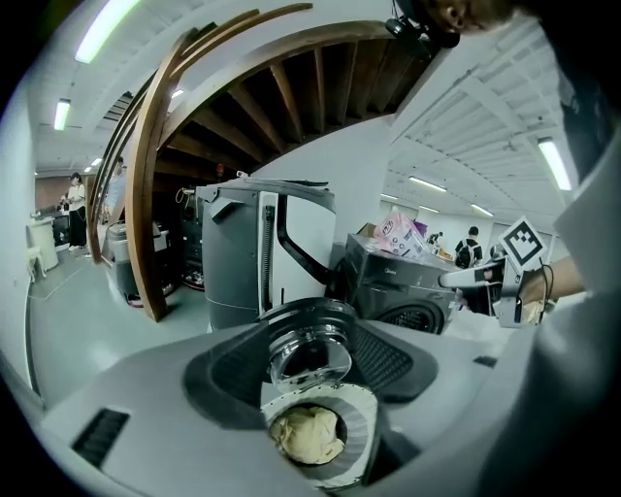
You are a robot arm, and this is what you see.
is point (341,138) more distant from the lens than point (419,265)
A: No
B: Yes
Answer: B: Yes
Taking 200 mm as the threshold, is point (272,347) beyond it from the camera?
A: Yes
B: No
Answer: A: Yes
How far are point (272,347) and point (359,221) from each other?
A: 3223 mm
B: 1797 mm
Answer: B: 1797 mm
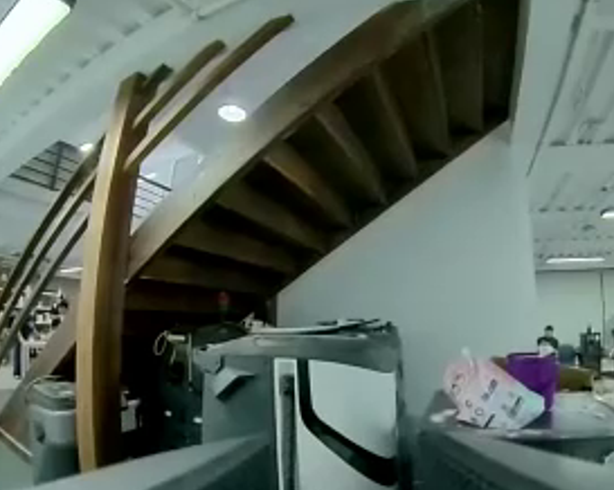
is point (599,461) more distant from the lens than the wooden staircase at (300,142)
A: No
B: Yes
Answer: A: No
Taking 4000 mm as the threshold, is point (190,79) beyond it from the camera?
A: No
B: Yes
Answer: A: No
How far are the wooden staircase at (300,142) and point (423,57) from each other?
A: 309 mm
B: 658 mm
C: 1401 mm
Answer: B: 658 mm
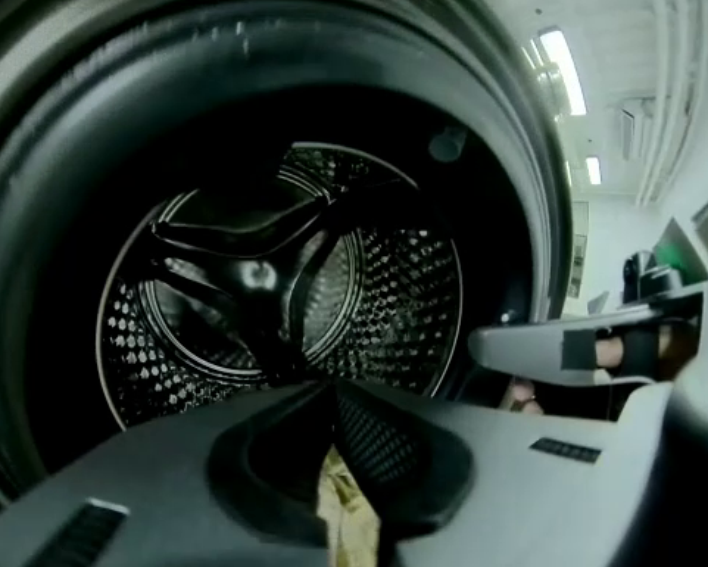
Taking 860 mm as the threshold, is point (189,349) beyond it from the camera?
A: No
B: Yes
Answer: A: No
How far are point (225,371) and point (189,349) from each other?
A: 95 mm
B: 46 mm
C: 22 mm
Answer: A: 95 mm
